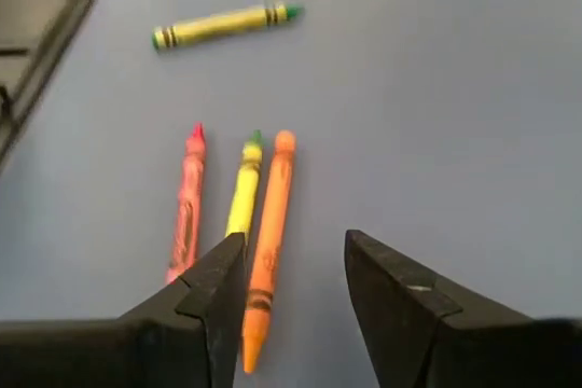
[request] Which of the gripper's sides, right or left, faces away from the red crayon near (185,201) from the wrist camera's view?
[reply] right
[request] If I draw an arrow from the gripper to the red crayon near (185,201), does it point left or right?
[reply] left
